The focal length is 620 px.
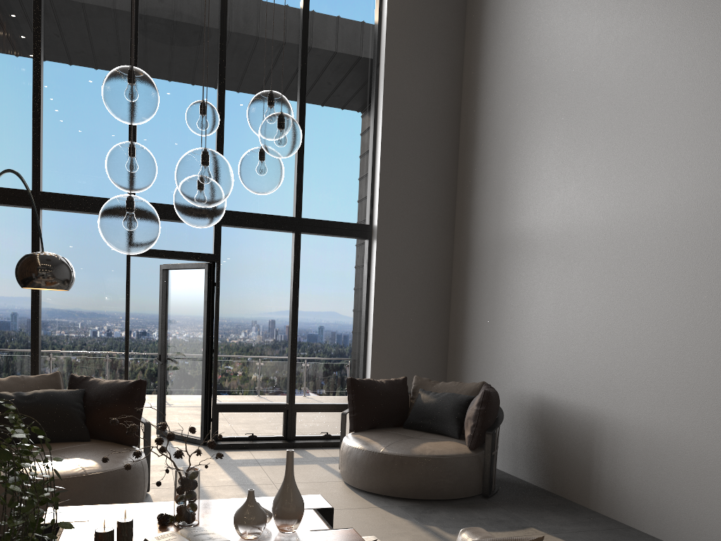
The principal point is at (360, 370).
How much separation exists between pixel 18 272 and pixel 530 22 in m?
5.00

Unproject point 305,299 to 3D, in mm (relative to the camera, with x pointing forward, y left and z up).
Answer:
(6930, 614, 808)

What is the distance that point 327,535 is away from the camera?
9.61ft

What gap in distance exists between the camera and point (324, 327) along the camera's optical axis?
23.1ft

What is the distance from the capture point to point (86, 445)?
4.45 metres

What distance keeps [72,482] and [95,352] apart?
2.82 meters

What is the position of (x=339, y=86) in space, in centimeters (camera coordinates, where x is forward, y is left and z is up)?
(686, 23, 316)

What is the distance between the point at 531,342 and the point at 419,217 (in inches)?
86.5

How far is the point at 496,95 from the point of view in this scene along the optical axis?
634cm

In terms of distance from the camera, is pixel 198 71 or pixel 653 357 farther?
pixel 198 71

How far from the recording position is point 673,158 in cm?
416

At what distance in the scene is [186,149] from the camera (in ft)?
21.0

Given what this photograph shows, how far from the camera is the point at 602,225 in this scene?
480cm

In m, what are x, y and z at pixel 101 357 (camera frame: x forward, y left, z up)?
(6.30, 2.65, 0.14)

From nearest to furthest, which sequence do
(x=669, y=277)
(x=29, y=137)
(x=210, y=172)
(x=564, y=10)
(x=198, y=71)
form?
1. (x=210, y=172)
2. (x=669, y=277)
3. (x=564, y=10)
4. (x=29, y=137)
5. (x=198, y=71)

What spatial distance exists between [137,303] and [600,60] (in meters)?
20.4

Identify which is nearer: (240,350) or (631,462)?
(631,462)

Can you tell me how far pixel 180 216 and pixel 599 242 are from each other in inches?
133

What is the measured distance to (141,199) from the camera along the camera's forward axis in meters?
2.47

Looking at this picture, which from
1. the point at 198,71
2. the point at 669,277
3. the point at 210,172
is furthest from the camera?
the point at 198,71

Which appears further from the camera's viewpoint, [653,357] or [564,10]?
[564,10]

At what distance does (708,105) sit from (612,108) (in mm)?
922

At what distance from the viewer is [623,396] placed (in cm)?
455
